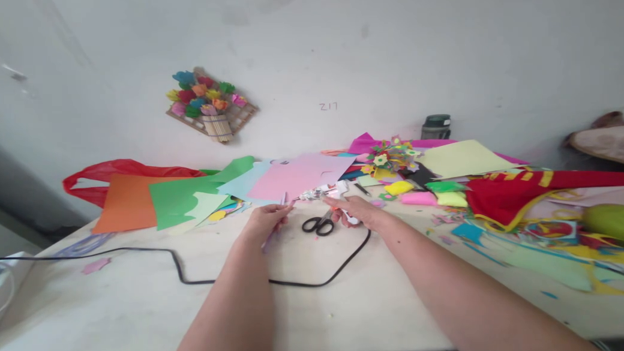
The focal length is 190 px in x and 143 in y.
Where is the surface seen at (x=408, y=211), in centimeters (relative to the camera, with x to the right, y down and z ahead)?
(20.5, 10.3, 40.7)

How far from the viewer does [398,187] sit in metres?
0.480

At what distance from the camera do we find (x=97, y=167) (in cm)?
47.0

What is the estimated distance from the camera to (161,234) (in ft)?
1.325

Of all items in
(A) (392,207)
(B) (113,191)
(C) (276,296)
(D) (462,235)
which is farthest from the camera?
(B) (113,191)

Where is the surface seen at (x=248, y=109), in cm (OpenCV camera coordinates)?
(-22.5, -30.4, 66.5)

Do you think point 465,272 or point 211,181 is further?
point 211,181

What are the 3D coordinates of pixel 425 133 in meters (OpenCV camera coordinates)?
(0.419, -0.203, 0.727)

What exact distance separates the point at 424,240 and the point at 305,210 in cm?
25.1

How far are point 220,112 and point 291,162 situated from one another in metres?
0.331

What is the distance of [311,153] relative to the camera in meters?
0.753

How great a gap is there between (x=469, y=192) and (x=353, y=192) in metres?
0.244

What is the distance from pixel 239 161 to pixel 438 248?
69.0cm

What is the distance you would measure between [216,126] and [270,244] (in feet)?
1.841

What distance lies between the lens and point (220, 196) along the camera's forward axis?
0.523m

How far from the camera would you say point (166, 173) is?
0.580 meters

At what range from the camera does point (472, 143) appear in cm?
60.2

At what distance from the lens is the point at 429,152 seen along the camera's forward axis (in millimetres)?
611

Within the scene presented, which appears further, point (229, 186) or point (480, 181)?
point (229, 186)

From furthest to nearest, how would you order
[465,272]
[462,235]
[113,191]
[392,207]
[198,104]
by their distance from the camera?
1. [198,104]
2. [113,191]
3. [392,207]
4. [462,235]
5. [465,272]

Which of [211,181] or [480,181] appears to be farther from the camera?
[211,181]

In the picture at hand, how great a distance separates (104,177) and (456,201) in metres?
0.854

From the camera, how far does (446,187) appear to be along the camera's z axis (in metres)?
0.431
